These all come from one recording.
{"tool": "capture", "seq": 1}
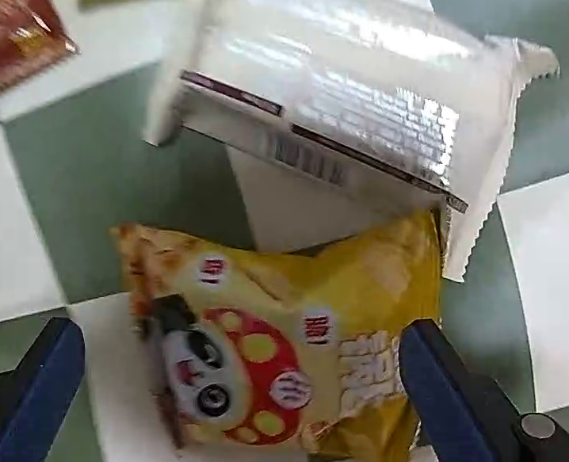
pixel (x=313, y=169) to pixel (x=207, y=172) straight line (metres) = 0.032
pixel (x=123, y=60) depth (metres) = 0.140
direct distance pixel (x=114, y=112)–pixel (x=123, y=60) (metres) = 0.017
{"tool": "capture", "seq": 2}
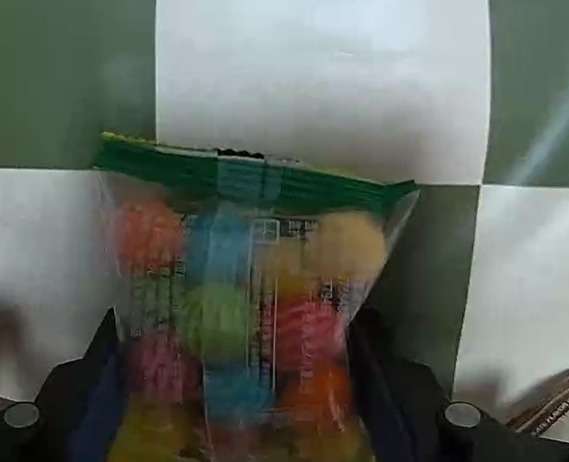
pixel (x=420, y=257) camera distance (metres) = 0.106
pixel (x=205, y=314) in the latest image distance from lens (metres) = 0.096
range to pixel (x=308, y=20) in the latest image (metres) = 0.094
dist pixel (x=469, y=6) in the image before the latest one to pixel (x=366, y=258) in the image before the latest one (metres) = 0.083
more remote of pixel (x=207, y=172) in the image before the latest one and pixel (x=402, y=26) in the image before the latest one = pixel (x=207, y=172) in the image before the latest one
